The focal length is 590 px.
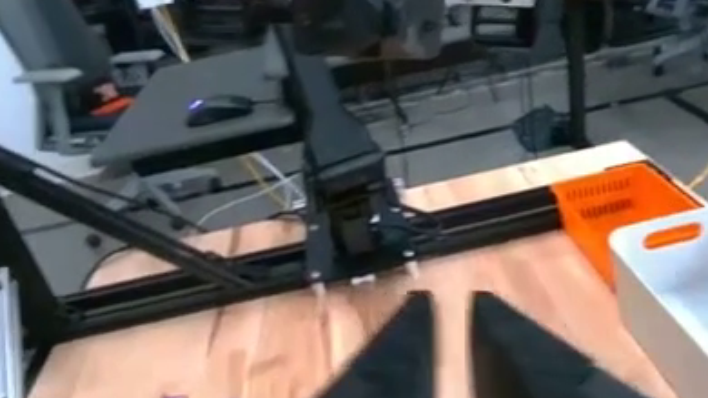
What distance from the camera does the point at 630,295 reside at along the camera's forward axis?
1.550 feet

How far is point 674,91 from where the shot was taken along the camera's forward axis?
9.970 ft

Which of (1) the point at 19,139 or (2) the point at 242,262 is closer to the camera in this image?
(2) the point at 242,262

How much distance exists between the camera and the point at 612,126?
2835 mm

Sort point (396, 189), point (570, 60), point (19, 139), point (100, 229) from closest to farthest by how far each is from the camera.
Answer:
point (100, 229) < point (396, 189) < point (570, 60) < point (19, 139)

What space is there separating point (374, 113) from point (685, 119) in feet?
5.597

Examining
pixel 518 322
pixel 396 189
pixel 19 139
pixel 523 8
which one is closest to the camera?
pixel 518 322

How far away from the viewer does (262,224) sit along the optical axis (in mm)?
833

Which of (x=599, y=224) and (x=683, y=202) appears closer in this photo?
(x=683, y=202)

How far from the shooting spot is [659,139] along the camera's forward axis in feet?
8.581

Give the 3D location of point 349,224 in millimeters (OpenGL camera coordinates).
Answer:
(-3, -29, -656)

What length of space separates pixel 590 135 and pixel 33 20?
2.570 m

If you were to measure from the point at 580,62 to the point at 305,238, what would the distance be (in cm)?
222.1

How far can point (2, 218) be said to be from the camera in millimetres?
617

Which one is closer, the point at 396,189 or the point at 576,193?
the point at 576,193

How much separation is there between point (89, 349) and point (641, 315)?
22.37 inches

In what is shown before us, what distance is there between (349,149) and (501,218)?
0.210 metres

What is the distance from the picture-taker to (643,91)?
3.125m

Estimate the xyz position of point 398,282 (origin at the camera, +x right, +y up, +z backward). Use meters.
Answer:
(0.051, -0.093, -0.652)

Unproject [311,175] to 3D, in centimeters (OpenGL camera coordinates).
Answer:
(-4.3, 2.4, -62.6)

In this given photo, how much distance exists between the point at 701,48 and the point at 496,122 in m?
1.296

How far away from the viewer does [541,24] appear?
30.9 centimetres

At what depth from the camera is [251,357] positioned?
59.4 cm
